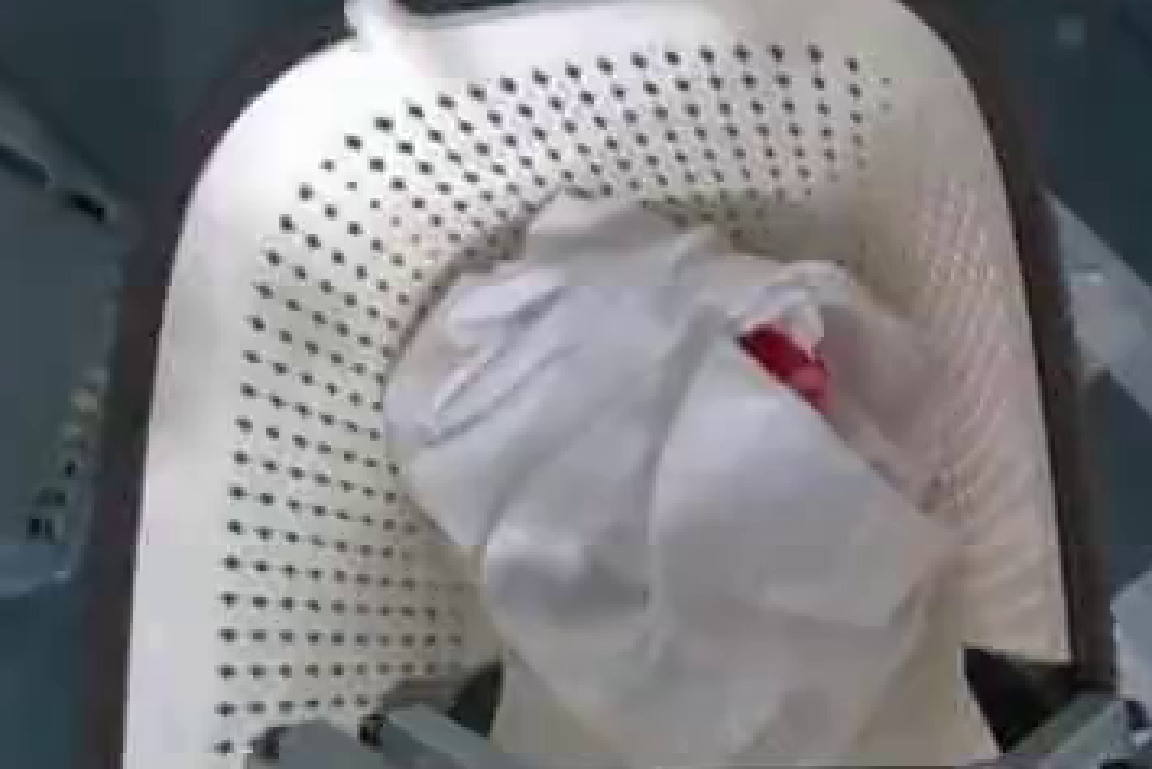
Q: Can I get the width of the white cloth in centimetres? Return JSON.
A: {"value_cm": 24.2}
